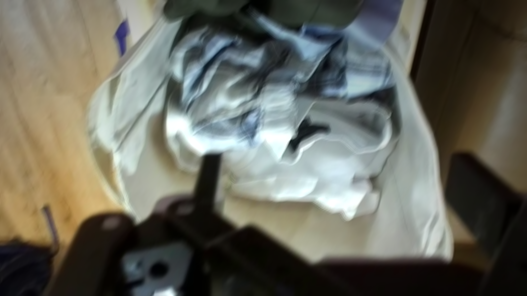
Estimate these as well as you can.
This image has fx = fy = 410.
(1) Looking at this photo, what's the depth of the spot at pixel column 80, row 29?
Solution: 46 inches
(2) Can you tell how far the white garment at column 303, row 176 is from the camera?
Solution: 22 inches
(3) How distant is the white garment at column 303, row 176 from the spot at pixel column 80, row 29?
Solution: 36 inches
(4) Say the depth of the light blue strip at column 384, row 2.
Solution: 12 inches
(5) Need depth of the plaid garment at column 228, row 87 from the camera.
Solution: 18 inches
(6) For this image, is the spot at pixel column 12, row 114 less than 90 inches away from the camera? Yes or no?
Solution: Yes
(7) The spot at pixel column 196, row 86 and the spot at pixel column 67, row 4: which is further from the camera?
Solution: The spot at pixel column 67, row 4
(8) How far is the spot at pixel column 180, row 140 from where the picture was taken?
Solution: 22 inches
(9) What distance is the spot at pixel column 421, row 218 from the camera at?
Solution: 18 inches
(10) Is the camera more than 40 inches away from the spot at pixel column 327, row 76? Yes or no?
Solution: No
